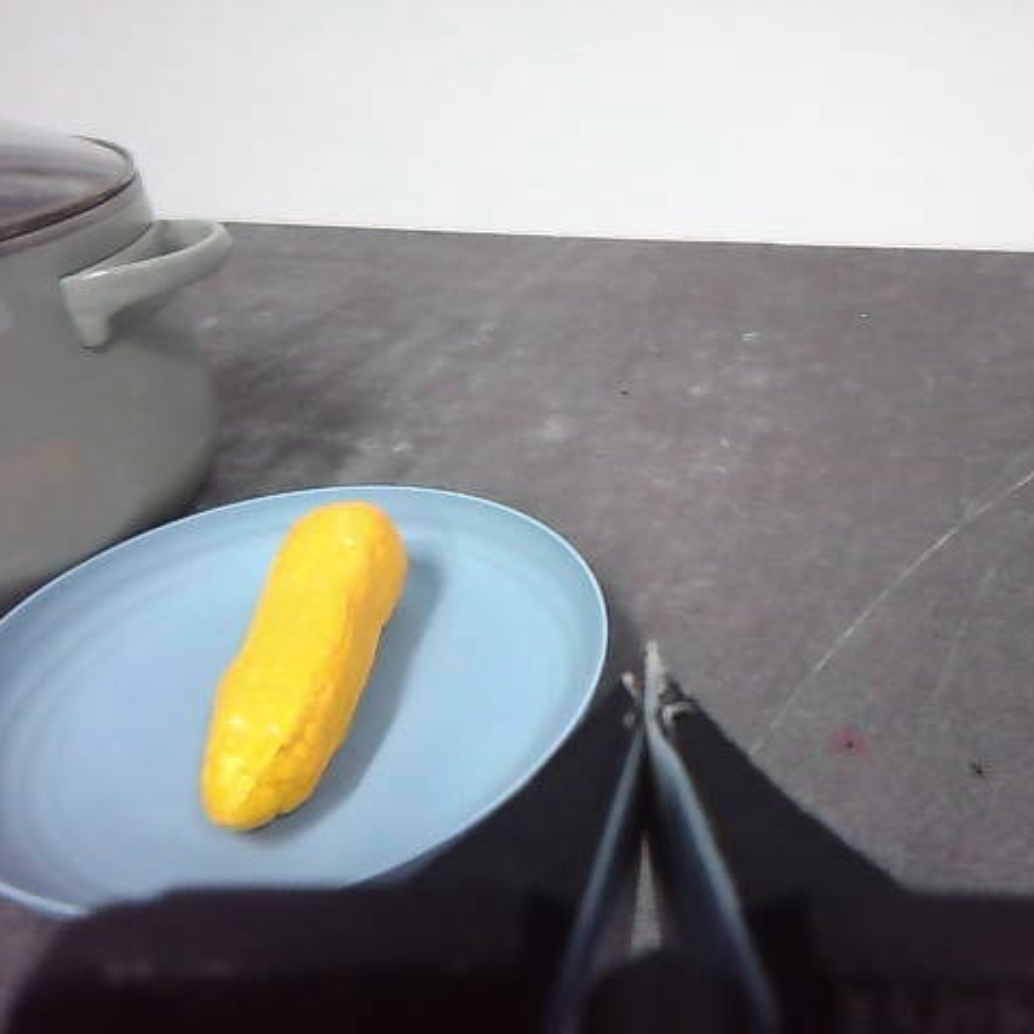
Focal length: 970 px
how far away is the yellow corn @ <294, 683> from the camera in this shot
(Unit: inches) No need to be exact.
Close to 11 in.
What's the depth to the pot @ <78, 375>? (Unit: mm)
Looks like 329 mm.
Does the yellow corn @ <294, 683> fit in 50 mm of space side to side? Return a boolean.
true
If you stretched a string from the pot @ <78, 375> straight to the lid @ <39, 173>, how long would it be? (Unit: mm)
About 146 mm, straight-line.
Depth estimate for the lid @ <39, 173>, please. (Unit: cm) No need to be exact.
41 cm, roughly.
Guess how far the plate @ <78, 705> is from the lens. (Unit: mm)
The depth is 309 mm.
